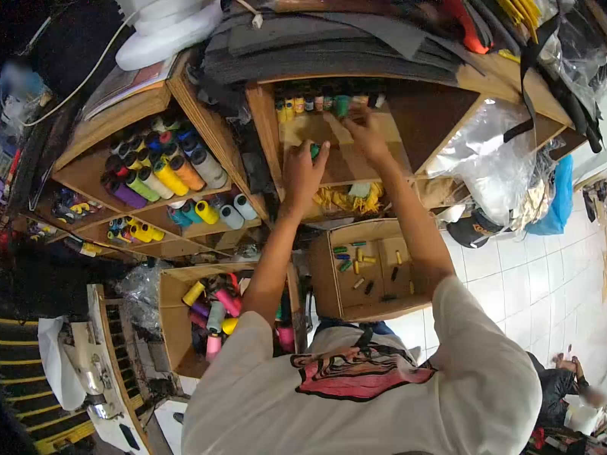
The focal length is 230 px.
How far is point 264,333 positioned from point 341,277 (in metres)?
0.621

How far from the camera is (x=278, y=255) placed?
1.314 ft

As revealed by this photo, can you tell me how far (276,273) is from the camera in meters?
0.395

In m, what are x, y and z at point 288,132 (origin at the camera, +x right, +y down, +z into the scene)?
(-0.041, -0.245, 0.566)

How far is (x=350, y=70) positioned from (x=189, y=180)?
0.386 meters

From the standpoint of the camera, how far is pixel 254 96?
10.89 inches

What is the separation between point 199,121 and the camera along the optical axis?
314 mm

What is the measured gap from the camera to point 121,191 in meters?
0.407

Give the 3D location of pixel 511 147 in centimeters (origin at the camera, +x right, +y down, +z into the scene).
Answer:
(54.8, -22.4, 40.7)

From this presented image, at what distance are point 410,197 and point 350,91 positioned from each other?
355 mm

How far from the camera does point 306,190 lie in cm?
43.0

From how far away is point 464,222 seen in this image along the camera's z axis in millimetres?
1235

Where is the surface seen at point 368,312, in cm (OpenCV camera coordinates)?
(26.2, 34.5, 88.0)

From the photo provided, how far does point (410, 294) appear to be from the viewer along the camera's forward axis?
860 millimetres

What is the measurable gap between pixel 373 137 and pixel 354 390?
40.3cm

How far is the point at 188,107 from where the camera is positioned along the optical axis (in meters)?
0.276
